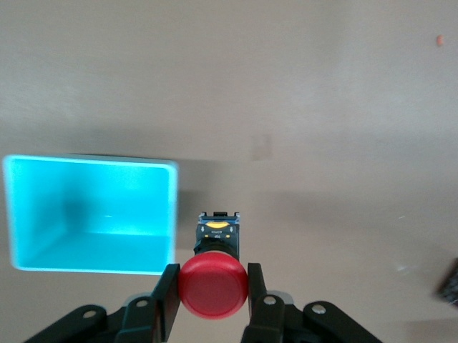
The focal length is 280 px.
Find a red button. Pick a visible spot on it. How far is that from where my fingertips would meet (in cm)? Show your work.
Where the fingertips would meet: at (213, 279), depth ≈ 16.4 cm
Red button: at (213, 279), depth ≈ 14.0 cm
Ahead = object depth − fingertip depth = 14.0 − 16.4 = -2.4 cm
Right of the fingertips ≈ 0.1 cm
Down from the fingertips ≈ -0.9 cm
Distance = √(ahead² + right² + down²) = √((-2.4)² + 0.1² + (-0.9)²) = 2.6 cm
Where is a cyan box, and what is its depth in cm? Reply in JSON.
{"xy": [86, 212], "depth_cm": 31.5}
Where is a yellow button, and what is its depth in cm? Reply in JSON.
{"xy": [213, 224], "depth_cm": 17.7}
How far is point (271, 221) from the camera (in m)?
0.33
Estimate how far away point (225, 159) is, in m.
0.32
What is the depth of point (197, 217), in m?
0.33
